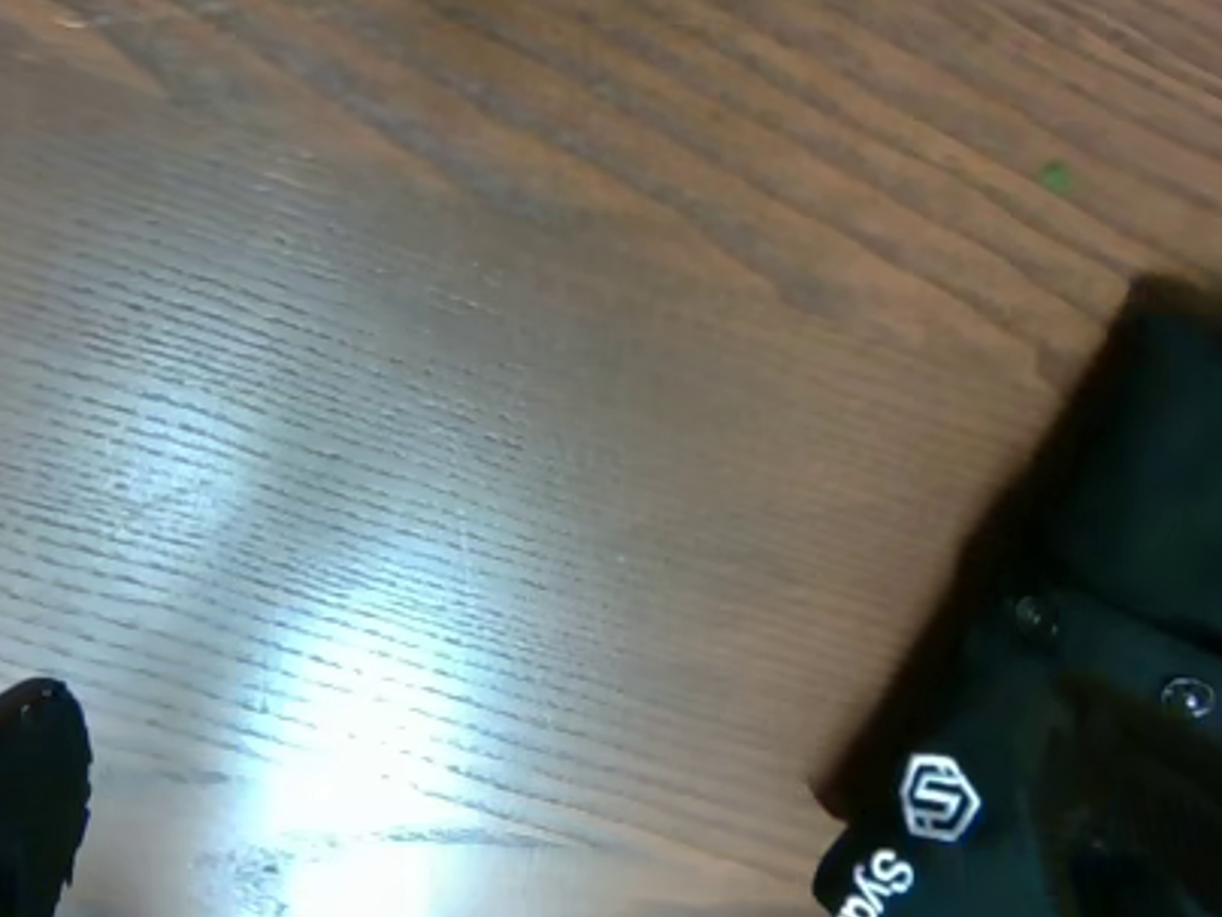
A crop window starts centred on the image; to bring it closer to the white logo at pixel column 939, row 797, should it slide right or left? right
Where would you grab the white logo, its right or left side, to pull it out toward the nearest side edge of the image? right
